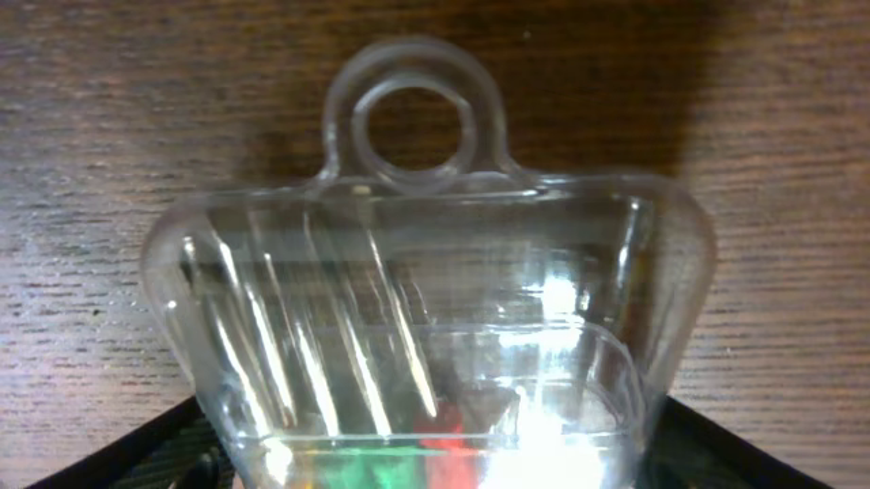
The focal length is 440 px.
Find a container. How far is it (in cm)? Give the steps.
Position in the image: (427, 319)
Opposite edges: (142, 262), (714, 262)
Apparent size = 714 - 142 = 572 px
Physical size ≈ 10.0 cm
Distance from the camera = focal length * physical size / apparent size = 440 * 10.0 / 572 = 7.7 cm
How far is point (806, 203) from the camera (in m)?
0.070
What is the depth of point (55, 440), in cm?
10.7
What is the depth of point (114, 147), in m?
0.066
